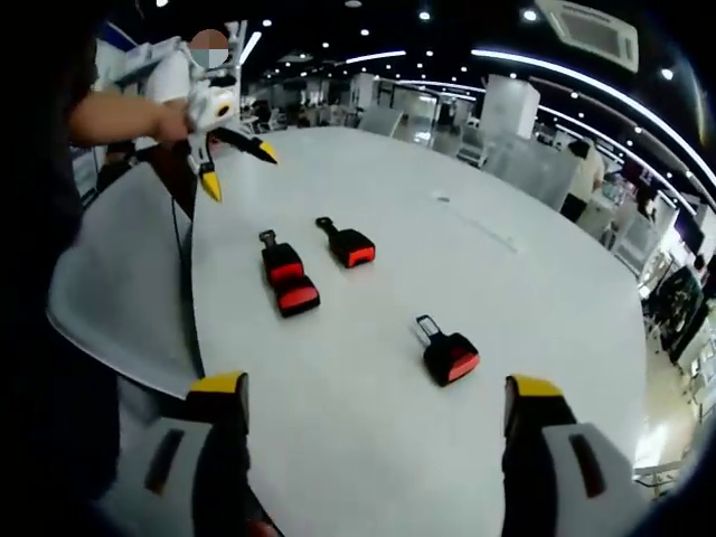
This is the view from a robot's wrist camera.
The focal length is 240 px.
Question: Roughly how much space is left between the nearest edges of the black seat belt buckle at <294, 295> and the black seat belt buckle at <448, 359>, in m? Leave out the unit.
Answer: 0.12

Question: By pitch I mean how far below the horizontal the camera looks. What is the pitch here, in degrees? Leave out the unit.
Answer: 40

